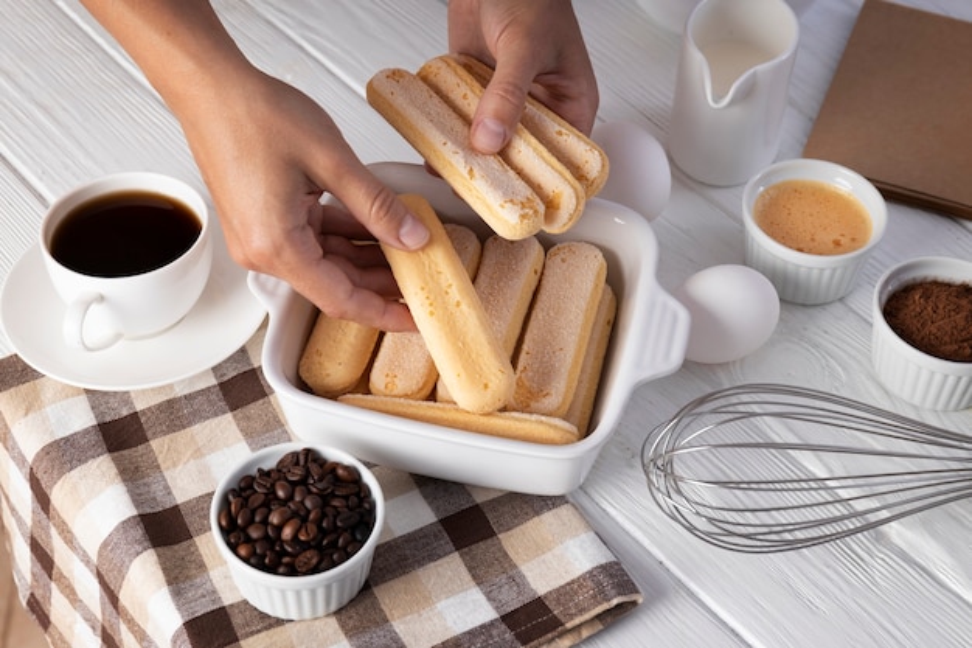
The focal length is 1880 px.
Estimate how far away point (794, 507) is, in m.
0.902
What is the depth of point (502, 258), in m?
0.955
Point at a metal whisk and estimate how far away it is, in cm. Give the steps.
Position in the image: (797, 468)
Edges: (645, 468), (971, 468)
Apparent size = 971 - 645 = 326 px
Actual size ≈ 16.2 cm
Distance = focal length · actual size / apparent size = 1880 · 16.2 / 326 = 93.4 cm
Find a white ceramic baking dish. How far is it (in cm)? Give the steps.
Position in the image: (468, 449)
Edges: (281, 406), (688, 319)
Apparent size = √((688 - 281)² + (406 - 319)²) = 416 px
Actual size ≈ 19.9 cm
Distance = focal length · actual size / apparent size = 1880 · 19.9 / 416 = 89.9 cm
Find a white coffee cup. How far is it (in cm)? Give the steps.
Position in the image: (121, 274)
Edges: (65, 342), (180, 181)
Apparent size = √((180 - 65)² + (342 - 181)²) = 198 px
Actual size ≈ 10.1 cm
Distance = focal length · actual size / apparent size = 1880 · 10.1 / 198 = 95.9 cm
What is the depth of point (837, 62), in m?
1.149
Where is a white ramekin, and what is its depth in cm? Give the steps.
Position in the image: (306, 586)
Edges: (274, 446), (314, 617)
Apparent size = √((314 - 274)² + (617 - 446)²) = 176 px
Actual size ≈ 7.9 cm
Distance = focal length · actual size / apparent size = 1880 · 7.9 / 176 = 84.4 cm
